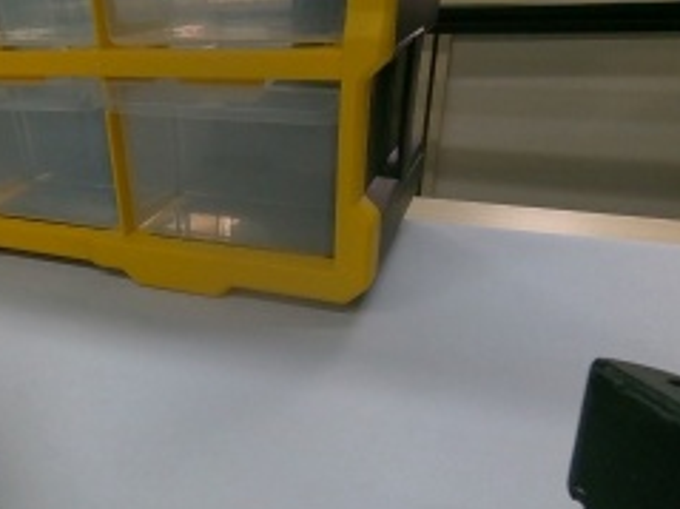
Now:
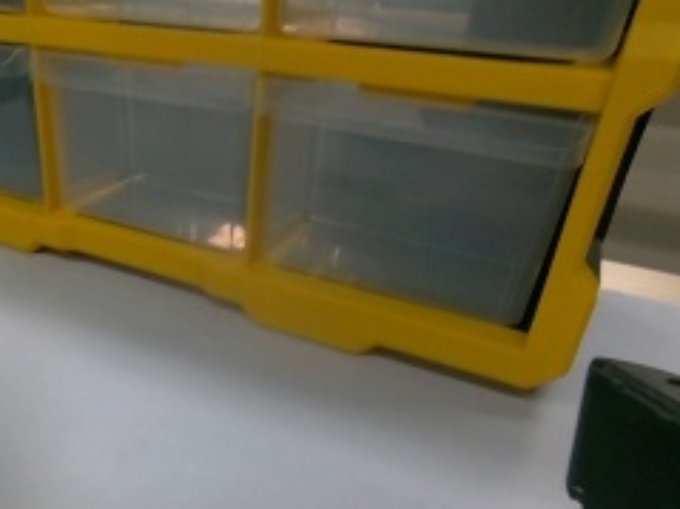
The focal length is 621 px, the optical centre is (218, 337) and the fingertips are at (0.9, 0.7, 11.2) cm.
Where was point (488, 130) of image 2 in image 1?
[276, 103]
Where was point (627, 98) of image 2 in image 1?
[353, 67]
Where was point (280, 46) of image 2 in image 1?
[113, 56]
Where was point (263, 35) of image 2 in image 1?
[99, 48]
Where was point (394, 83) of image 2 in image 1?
[202, 75]
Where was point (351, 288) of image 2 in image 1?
[208, 244]
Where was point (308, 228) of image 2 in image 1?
[181, 201]
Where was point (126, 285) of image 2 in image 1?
[34, 268]
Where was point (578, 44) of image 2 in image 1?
[322, 30]
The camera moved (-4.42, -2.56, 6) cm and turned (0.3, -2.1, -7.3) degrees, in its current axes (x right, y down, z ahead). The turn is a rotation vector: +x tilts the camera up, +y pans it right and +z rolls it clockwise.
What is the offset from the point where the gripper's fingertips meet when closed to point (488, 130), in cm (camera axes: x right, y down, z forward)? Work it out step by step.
Same point in image 1: (276, 103)
Lens distortion: small
Corrected for the turn = (276, 103) rotated by (-0.3, 2.1, 7.3) degrees = (328, 116)
Shift in x = 328 - 488 = -160 px
Pixels from centre = 328 - 218 = 110 px
Depth = (focal length * move right - pixels from centre * move ahead) / shift = (621 * (-4.42) - 110 * 6) / (-160) = (-2744.82 - 660) / (-160) = -3404.82 / (-160) = 21.3 cm
Right of the camera = (x - centre x) * depth / focal length = (488 - 218) * 21.3 / 621 = 9.3 cm
Down from the camera = (y - centre y) * depth / focal length = (130 - 337) * 21.3 / 621 = -7.1 cm
From the fingertips = (right, down, depth) - fingertips = (9.3, -7.1, 21.3) - (0.9, 0.7, 11.2) = (8.4, -7.8, 10.1) cm
Would closing now pinch that exact spot? no
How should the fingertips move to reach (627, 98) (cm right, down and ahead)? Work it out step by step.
Same point in image 1: (353, 67)
Lens distortion: small
Corrected for the turn = (353, 67) rotated by (-0.3, 2.1, 7.3) degrees = (410, 89)
Shift in x = 410 - 627 = -217 px
Pixels from centre = 410 - 218 = 192 px
Depth = (focal length * move right - pixels from centre * move ahead) / shift = (621 * (-4.42) - 192 * 6) / (-217) = (-2744.82 - 1152) / (-217) = -3896.82 / (-217) = 18.0 cm
Right of the camera: about 12.0 cm
Down from the camera: about -7.0 cm
From the fingertips = (right, down, depth) - fingertips = (12.0, -7.0, 18.0) - (0.9, 0.7, 11.2) = (11.1, -7.7, 6.8) cm
Would closing now pinch that exact spot? no
